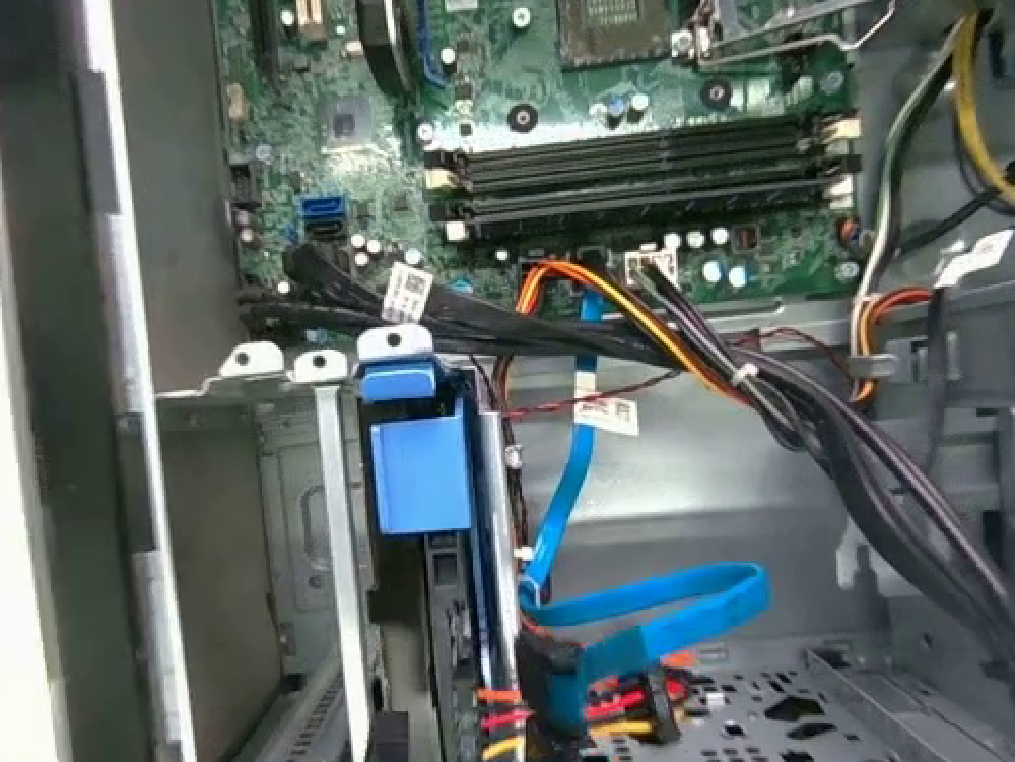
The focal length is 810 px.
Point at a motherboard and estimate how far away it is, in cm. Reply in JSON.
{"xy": [461, 110], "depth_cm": 32.1}
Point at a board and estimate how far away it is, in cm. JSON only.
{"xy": [317, 131], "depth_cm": 32.7}
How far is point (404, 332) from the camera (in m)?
0.186
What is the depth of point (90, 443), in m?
0.178
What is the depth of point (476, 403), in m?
0.199
